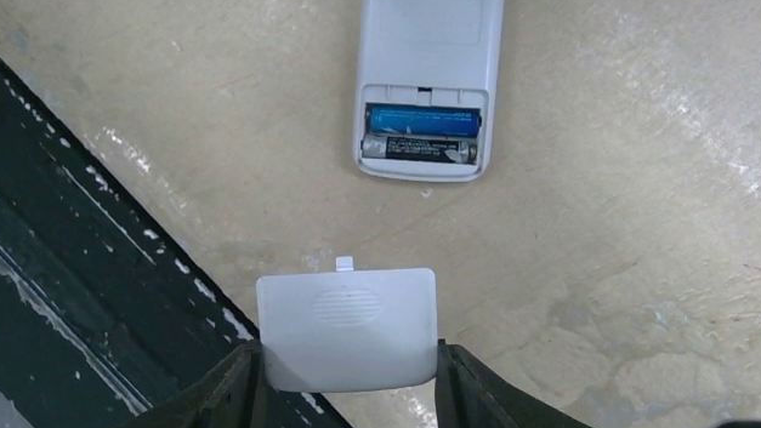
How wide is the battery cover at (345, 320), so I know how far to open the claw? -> 4.7 centimetres
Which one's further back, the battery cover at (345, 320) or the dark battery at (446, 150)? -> the dark battery
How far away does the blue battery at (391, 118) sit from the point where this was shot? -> 20.8 centimetres
